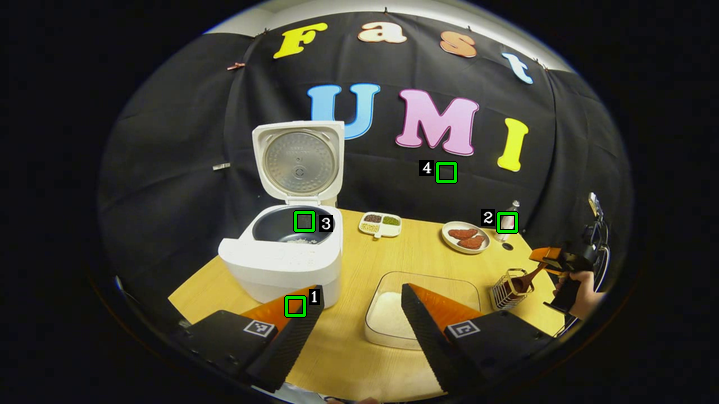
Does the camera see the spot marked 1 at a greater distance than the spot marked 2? Nope.
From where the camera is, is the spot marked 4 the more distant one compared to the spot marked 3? Yep.
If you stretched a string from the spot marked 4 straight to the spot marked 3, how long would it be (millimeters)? 605
